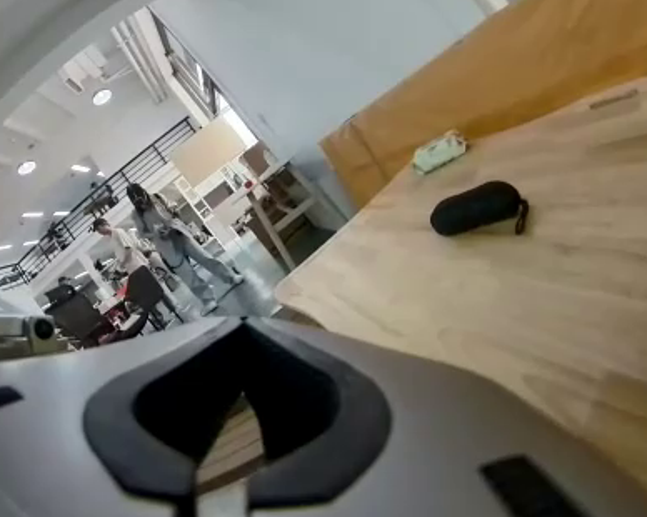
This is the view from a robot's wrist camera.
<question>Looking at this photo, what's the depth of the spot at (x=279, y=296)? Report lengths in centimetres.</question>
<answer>The depth is 75.0 centimetres.</answer>
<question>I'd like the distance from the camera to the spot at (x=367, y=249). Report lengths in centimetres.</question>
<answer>Maybe 66.3 centimetres.</answer>
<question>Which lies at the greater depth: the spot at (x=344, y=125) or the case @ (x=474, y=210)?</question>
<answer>The spot at (x=344, y=125) is further away.</answer>
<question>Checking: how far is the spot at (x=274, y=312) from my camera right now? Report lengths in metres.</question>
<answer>That's 1.717 metres.</answer>
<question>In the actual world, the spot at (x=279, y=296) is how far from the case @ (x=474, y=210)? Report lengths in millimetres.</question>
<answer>Looks like 536 millimetres.</answer>
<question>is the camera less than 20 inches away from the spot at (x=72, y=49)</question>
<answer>No</answer>
